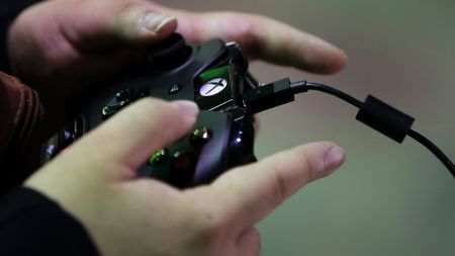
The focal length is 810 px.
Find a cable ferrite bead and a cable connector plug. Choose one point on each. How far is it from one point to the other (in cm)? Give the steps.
Cable ferrite bead: at (384, 118), depth ≈ 34.8 cm
Cable connector plug: at (268, 96), depth ≈ 35.8 cm
Offset across the image ≈ 5.1 cm
Depth offset = 35.8 − 34.8 = 1.0 cm
Distance = √(offset across the image² + depth offset²) = √(5.1² + 1.0²) = 5.2 cm
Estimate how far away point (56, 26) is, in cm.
46.1
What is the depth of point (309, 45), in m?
0.438
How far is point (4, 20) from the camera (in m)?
0.477
